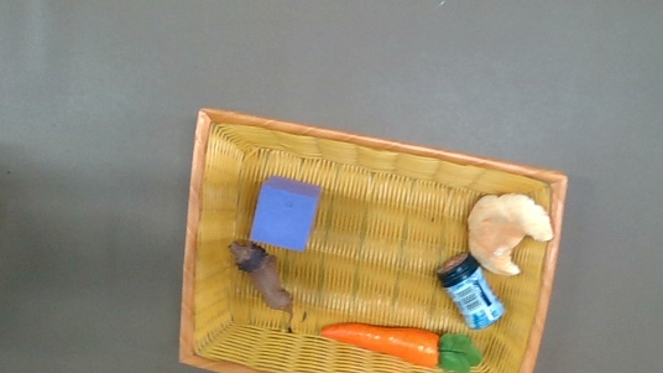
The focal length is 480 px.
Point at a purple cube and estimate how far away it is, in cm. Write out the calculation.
Location: (286, 211)
Edge pixels: (277, 245), (293, 180)
Apparent span = √((293 - 277)² + (245 - 180)²) = 67 px
Physical span ≈ 7.4 cm
Depth = focal length × physical span / apparent span = 480 × 7.4 / 67 = 53.0 cm
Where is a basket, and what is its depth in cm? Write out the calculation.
Location: (398, 201)
Edge pixels: (186, 235), (548, 301)
Apparent span = √((548 - 186)² + (301 - 235)²) = 368 px
Physical span ≈ 39.2 cm
Depth = focal length × physical span / apparent span = 480 × 39.2 / 368 = 51.1 cm
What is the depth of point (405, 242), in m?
0.572
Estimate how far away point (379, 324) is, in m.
0.584
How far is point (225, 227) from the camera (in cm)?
54.9
